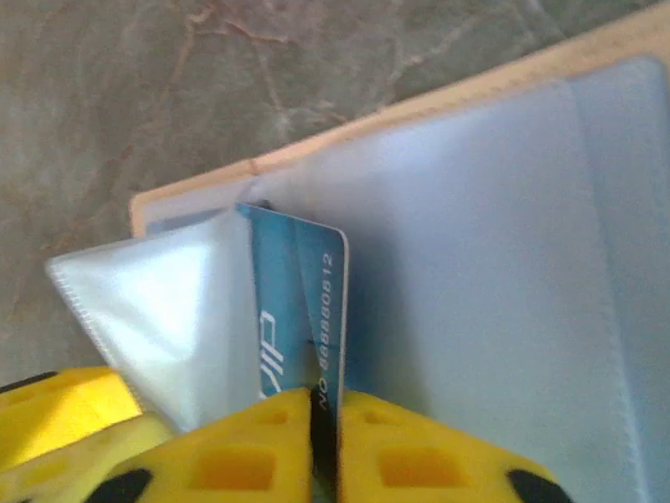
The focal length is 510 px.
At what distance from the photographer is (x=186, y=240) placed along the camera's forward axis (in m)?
0.129

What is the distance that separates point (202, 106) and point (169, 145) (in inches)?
0.91

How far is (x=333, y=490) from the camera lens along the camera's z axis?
8.7 centimetres

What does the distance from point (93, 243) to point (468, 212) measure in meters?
0.175

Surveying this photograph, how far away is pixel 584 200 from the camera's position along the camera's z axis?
0.256ft

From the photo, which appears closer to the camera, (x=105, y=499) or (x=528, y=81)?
(x=105, y=499)

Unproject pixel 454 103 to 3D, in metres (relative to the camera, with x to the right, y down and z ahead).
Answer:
(0.022, -0.027, 0.091)

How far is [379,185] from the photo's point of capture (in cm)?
10.4

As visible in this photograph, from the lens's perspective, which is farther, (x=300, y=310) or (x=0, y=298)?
(x=0, y=298)

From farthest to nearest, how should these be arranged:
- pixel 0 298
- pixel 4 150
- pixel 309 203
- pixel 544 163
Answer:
1. pixel 0 298
2. pixel 4 150
3. pixel 309 203
4. pixel 544 163

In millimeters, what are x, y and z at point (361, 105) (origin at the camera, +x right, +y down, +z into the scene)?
(6, -31, 106)

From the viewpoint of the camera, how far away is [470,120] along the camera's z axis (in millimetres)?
89

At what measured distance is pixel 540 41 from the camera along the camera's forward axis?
80mm

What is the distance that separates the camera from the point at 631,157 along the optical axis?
0.073m

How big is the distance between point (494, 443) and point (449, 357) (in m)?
0.017

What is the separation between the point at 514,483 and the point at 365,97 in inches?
2.98

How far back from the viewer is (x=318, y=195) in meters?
0.116

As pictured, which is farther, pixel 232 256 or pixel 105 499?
pixel 232 256

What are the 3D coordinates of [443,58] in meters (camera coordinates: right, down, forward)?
(0.020, -0.036, 0.092)

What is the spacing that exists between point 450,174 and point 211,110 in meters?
0.081

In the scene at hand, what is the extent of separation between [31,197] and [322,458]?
24.8 centimetres

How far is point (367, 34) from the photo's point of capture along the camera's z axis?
0.103 meters

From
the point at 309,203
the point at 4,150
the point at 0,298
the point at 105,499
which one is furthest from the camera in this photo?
the point at 0,298
